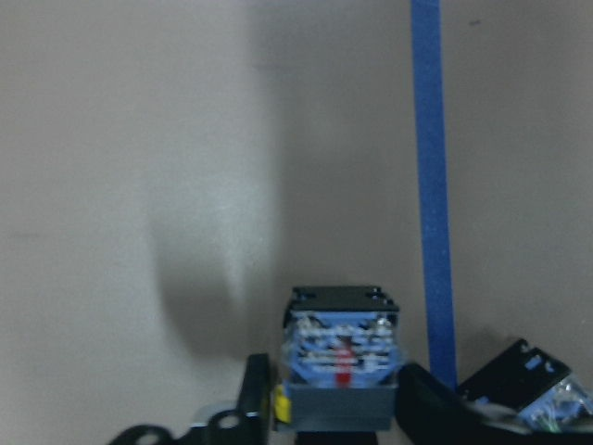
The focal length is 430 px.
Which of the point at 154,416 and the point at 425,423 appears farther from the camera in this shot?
the point at 154,416

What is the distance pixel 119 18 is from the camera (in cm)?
14.4

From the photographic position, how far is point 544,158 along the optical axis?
0.153 metres

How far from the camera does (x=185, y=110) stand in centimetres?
14.8

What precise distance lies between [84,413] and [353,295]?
11.1 cm

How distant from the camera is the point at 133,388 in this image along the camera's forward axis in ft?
0.527

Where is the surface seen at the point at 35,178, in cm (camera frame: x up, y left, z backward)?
(1.6, 9.2, -15.0)

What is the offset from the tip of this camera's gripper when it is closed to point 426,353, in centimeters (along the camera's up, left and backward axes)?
(0.9, -3.6, -0.1)

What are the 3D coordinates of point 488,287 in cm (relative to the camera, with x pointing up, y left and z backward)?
(-2.4, -7.0, -15.9)

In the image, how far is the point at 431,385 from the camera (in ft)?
0.429

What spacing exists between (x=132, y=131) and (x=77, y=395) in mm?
100

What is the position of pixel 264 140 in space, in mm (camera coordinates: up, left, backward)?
(29, 12, -150)

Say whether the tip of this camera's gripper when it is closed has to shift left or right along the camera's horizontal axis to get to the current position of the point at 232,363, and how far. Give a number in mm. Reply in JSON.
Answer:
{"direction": "left", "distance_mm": 37}

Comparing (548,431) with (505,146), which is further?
(505,146)

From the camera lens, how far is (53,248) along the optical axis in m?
0.153

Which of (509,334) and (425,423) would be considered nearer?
(425,423)

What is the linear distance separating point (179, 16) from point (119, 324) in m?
0.110

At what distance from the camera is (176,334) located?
0.519 feet

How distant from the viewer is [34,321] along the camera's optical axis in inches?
6.17

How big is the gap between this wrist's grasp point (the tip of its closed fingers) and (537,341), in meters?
0.079

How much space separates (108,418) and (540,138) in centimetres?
18.9

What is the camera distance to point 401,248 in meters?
0.156

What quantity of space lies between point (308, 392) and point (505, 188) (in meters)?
0.099

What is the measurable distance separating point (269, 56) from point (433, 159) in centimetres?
6.8
